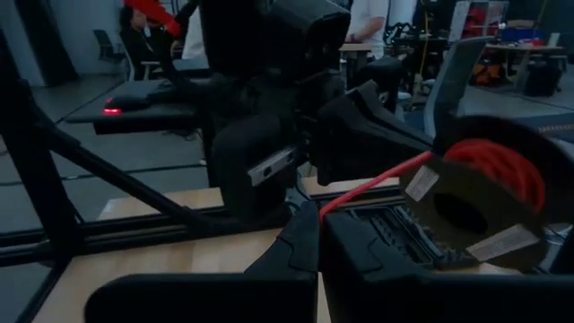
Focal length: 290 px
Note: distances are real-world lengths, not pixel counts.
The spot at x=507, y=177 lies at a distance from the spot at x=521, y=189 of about 1 cm.
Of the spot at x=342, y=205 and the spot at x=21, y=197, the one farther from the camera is the spot at x=21, y=197.
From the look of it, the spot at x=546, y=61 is 452 cm from the camera.
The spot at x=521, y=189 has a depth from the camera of 15 cm.
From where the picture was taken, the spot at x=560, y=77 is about 446 cm away.
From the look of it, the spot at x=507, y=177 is 15 cm from the camera.
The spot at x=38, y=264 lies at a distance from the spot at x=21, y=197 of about 220 cm.
